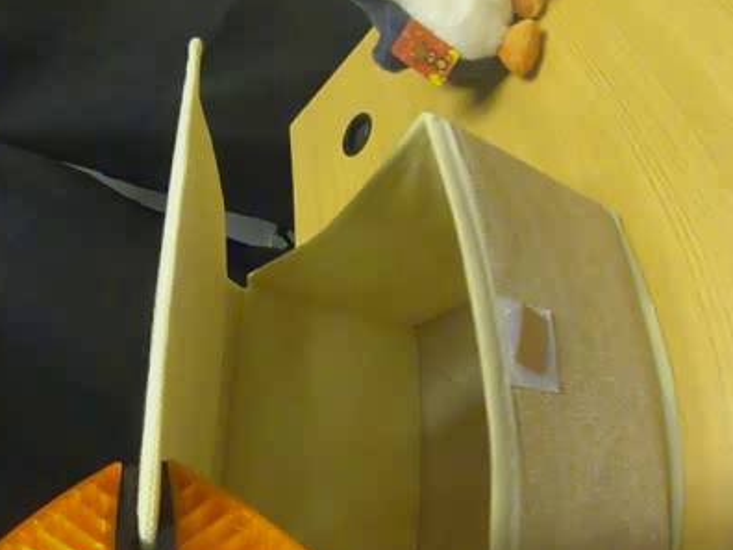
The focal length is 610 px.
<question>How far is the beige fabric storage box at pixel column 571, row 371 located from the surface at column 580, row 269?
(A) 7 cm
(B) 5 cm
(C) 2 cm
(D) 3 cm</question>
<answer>(A) 7 cm</answer>
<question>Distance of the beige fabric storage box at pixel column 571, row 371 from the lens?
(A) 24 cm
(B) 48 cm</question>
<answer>(A) 24 cm</answer>
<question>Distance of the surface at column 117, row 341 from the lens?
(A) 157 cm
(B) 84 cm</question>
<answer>(B) 84 cm</answer>
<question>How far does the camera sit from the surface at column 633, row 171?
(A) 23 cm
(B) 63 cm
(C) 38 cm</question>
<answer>(C) 38 cm</answer>
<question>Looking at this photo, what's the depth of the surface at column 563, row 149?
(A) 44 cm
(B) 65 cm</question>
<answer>(A) 44 cm</answer>
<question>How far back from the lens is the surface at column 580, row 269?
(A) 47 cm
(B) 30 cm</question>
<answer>(B) 30 cm</answer>
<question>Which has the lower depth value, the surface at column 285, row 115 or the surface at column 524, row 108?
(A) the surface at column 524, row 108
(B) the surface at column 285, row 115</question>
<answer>(A) the surface at column 524, row 108</answer>
